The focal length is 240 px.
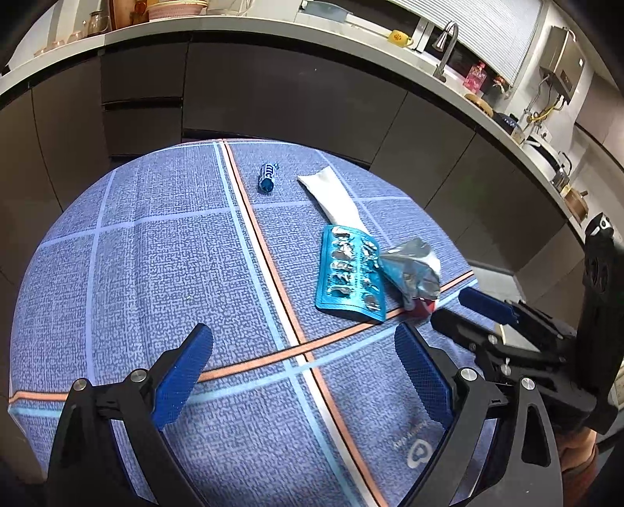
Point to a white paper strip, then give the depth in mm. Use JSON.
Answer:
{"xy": [335, 197], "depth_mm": 275}

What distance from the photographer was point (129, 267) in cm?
16.3

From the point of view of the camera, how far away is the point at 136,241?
7.01 inches

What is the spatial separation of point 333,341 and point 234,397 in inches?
3.43

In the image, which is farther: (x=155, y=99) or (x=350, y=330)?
(x=155, y=99)

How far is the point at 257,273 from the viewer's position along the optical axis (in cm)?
19.8

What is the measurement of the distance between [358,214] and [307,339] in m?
0.160

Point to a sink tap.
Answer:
(450, 48)

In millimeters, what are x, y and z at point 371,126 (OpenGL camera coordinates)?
(212, 441, -665)

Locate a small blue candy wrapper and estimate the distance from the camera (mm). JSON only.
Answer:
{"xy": [267, 176], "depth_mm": 250}

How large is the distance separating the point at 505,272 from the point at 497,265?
0.230m

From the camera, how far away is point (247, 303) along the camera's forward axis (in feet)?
0.587

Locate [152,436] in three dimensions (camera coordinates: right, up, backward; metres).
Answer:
(-0.040, -0.046, -0.040)

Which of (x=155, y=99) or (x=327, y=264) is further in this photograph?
(x=155, y=99)

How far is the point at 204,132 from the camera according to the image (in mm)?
654

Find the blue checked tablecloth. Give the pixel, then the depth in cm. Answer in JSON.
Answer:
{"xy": [155, 254], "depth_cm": 17.8}

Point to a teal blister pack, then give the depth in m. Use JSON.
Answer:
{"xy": [351, 270], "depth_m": 0.213}

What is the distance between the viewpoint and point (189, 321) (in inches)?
6.11

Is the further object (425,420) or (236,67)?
(236,67)

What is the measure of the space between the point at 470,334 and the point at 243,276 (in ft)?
0.574

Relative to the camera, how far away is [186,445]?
10.2 centimetres

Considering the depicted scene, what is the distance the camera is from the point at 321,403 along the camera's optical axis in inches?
5.78
